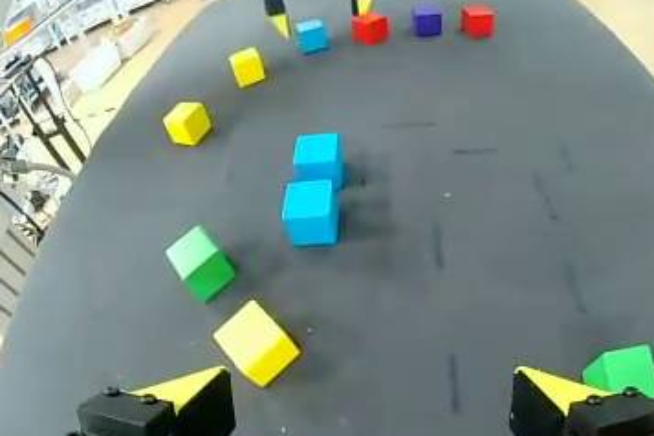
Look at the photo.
Is the blue cube @ [310, 215] too wide to fit in a gripper that opens to 0.06 metres? Return a boolean. false
Left or right: in which direction does the green cube @ [196, 259] need to move to be horizontally centred, with the camera kept still? right
quick one: does the blue cube @ [310, 215] move right or left to get to the green cube @ [196, 259]? left
